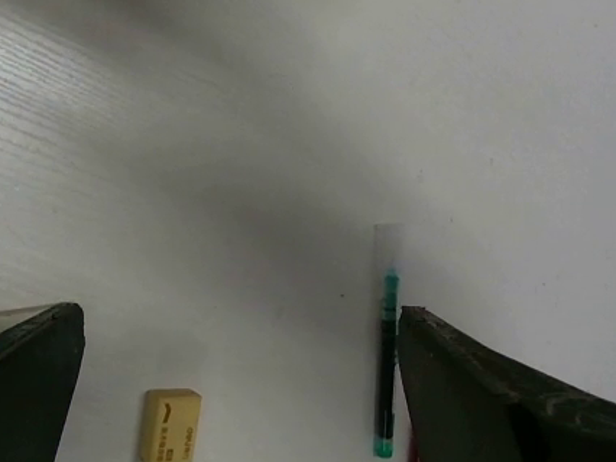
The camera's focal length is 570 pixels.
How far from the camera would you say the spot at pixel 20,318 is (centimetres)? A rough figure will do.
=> 20
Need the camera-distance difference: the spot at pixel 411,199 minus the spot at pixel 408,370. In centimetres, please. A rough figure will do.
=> 20
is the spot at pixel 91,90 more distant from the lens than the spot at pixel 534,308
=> No.
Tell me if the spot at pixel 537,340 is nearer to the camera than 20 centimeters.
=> No.
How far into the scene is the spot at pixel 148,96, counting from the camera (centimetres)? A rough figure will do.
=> 24
